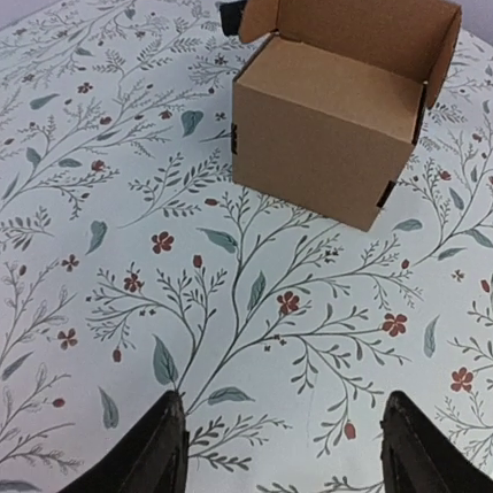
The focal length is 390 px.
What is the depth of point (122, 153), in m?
0.303
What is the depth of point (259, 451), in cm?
19.6
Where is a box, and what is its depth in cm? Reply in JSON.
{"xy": [334, 93], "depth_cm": 22.9}
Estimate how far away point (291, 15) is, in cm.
24.3
